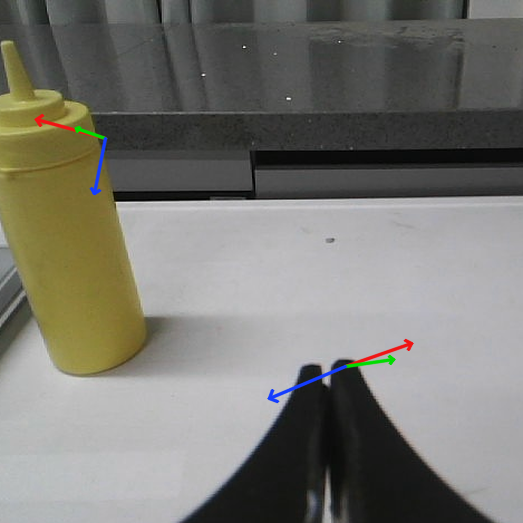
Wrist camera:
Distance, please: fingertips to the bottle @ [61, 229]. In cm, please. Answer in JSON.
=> {"value_cm": 24.1}
